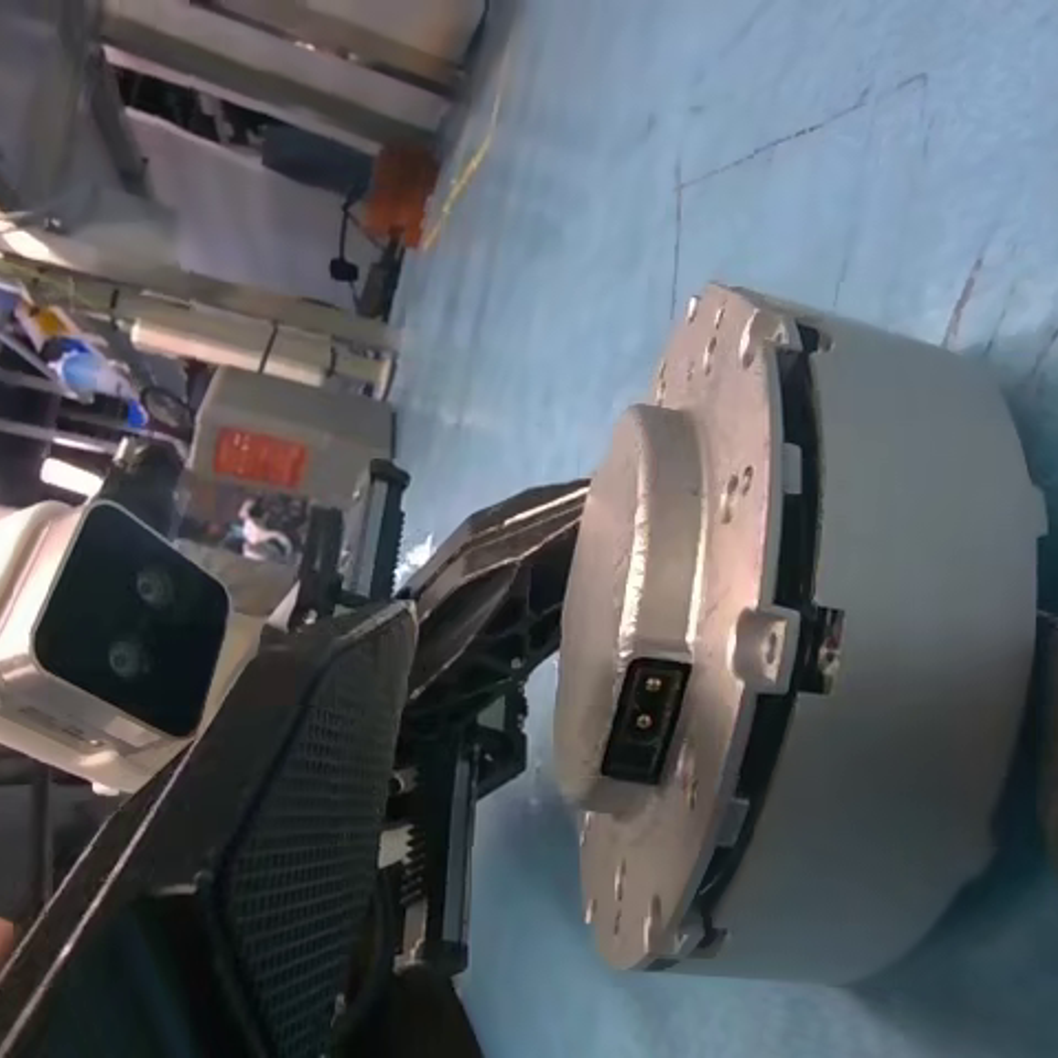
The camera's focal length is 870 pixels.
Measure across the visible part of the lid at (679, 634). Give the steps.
True size ≈ 8.5 cm
Edges: (652, 960), (709, 290)
Apparent size = √((709 − 652)² + (960 − 290)²) = 672 px
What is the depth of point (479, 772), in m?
0.19
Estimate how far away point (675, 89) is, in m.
0.27
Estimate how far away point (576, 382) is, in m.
0.31
